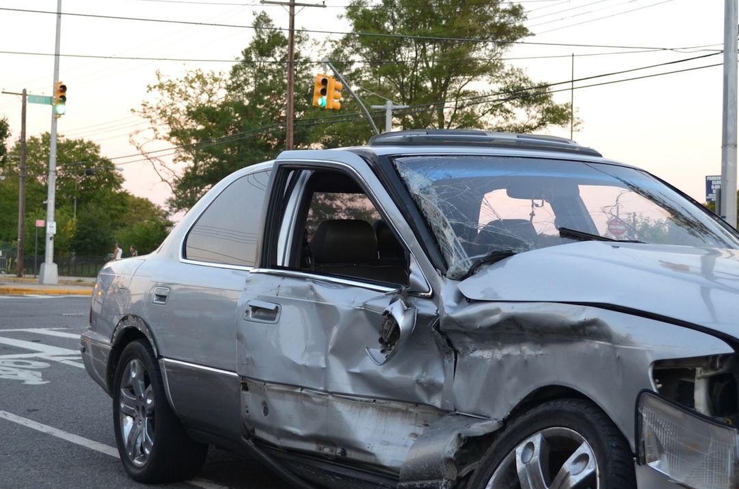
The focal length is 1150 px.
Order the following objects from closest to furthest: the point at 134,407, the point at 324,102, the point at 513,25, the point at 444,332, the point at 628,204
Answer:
the point at 444,332 < the point at 628,204 < the point at 134,407 < the point at 324,102 < the point at 513,25

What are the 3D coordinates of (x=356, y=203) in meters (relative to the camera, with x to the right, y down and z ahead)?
(-0.06, -0.18, 5.02)

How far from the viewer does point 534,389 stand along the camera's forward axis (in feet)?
11.6

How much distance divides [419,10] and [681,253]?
49261 mm

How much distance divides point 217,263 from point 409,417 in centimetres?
181

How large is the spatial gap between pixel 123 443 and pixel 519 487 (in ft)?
10.6

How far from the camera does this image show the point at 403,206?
4435mm

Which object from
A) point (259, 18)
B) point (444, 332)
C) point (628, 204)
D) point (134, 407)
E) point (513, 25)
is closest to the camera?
point (444, 332)

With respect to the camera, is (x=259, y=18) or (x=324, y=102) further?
(x=259, y=18)

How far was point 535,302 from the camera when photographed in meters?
3.62

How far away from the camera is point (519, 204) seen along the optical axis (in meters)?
4.60

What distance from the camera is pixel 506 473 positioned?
358cm

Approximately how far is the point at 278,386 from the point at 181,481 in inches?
61.4

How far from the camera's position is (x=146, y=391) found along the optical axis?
604 cm

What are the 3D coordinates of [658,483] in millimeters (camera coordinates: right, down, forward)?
(772, 639, 3070)

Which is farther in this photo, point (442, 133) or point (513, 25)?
point (513, 25)

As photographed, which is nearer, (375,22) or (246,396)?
(246,396)

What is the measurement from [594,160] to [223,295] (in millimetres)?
1804

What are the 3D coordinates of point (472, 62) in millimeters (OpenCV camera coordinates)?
(4648, -8210, 51858)

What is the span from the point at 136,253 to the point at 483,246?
62.3 meters

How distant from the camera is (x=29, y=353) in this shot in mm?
12414

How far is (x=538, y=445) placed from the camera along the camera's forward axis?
3486 millimetres

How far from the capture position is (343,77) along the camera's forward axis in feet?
176
